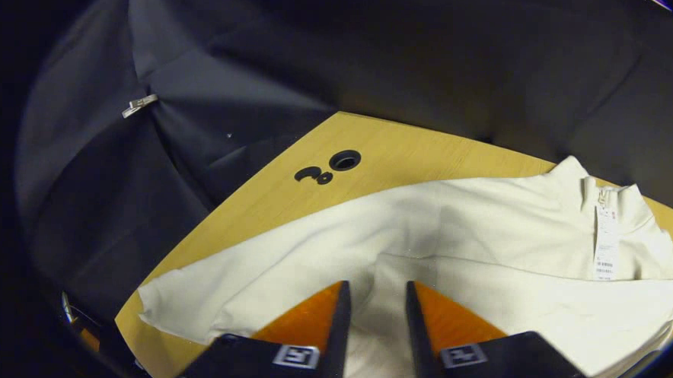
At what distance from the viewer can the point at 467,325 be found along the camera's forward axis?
0.279 feet

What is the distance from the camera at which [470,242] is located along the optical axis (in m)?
0.241

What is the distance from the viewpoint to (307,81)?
49.8 centimetres

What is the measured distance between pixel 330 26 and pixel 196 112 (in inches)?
23.01

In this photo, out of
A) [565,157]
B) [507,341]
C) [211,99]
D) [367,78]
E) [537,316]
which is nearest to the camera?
[507,341]

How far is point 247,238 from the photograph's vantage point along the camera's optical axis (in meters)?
0.360

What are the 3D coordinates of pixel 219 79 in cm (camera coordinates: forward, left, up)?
(61.3, 36.9, 36.7)

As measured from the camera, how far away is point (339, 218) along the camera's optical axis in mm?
336

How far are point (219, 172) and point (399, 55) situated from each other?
73.8 centimetres

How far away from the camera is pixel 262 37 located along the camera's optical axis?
1.375 feet

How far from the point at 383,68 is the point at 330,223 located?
0.287 metres

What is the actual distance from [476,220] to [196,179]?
85.4cm

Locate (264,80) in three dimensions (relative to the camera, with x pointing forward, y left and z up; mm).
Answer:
(579, 203, 326)

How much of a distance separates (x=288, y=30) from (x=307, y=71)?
0.116m

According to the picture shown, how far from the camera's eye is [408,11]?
0.700ft

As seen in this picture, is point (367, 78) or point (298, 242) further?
point (367, 78)

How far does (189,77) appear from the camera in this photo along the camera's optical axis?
0.592m

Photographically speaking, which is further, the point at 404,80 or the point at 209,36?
the point at 209,36

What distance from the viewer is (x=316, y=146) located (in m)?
0.474

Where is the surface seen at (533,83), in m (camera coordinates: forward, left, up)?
(0.192, -0.227, 0.142)

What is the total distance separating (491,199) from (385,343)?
0.236 meters

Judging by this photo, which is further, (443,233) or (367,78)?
(367,78)

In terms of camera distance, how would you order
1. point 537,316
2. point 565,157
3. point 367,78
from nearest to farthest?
1. point 537,316
2. point 565,157
3. point 367,78
